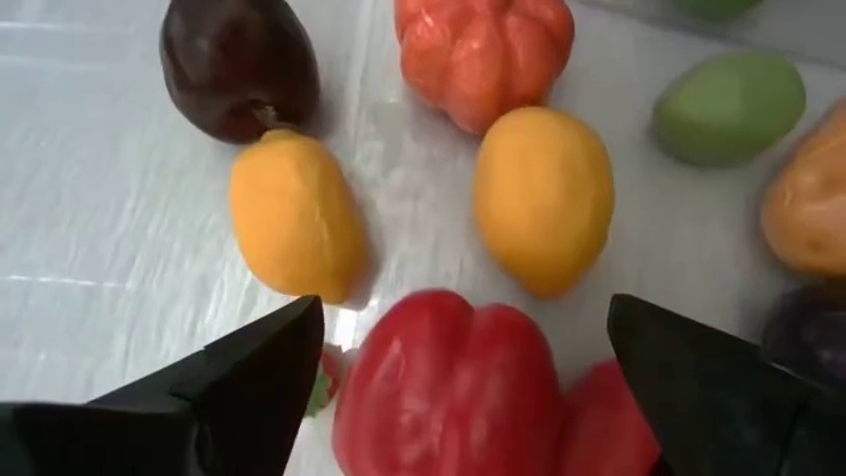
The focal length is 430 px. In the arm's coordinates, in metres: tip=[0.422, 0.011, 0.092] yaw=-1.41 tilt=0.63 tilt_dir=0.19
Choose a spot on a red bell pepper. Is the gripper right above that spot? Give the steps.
Red bell pepper: at (450, 389)
Spot straight below the gripper: (459, 327)
Error right in the image ≈ -0.003 m
Error up in the image ≈ -0.020 m
Image right, in the arm's axes = (cos(yaw), sin(yaw)) = (cos(-1.41), sin(-1.41)) = (0.160, -0.987)
Image up, in the arm's axes = (-sin(yaw), cos(yaw)) = (0.987, 0.160)
Move = error right × image right + error up × image up = -0.003 × (0.160, -0.987) + (-0.020) × (0.987, 0.160) = (-0.020, 0.000) m
Goal = tip + move = (0.422, 0.011) + (-0.020, 0.000) = (0.402, 0.011) m
Length of the move = √((-0.020)² + 0.000²) = 0.02000 m
Lined up (within 0.02 m)? 0.02000 ≥ 0.02, so no
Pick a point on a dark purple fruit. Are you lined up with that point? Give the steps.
Dark purple fruit: at (238, 66)
Spot straight below the gripper: (459, 327)
Error right in the image ≈ -0.087 m
Error up in the image ≈ 0.103 m
Image right, in the arm's axes = (cos(yaw), sin(yaw)) = (cos(-1.41), sin(-1.41)) = (0.160, -0.987)
Image up, in the arm's axes = (-sin(yaw), cos(yaw)) = (0.987, 0.160)
Move = error right × image right + error up × image up = -0.087 × (0.160, -0.987) + 0.103 × (0.987, 0.160) = (0.088, 0.102) m
Goal = tip + move = (0.422, 0.011) + (0.088, 0.102) = (0.510, 0.113) m
Length of the move = √(0.088² + 0.102²) = 0.135 m
Lined up (within 0.02 m)? 0.135 ≥ 0.02, so no
